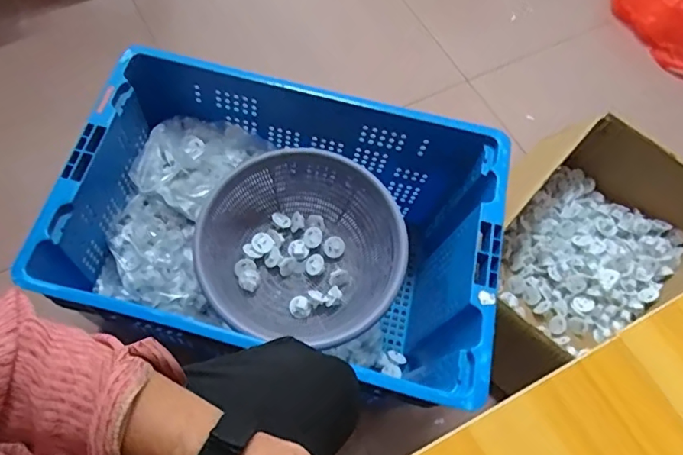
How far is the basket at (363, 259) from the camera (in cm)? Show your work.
Edges: (193, 248), (408, 248)
Real span ≈ 32.7 cm
Apparent span = 408 - 193 = 215 px
Focal length ≈ 520 px
Depth = focal length * real span / apparent span = 520 * 32.7 / 215 = 79.1 cm
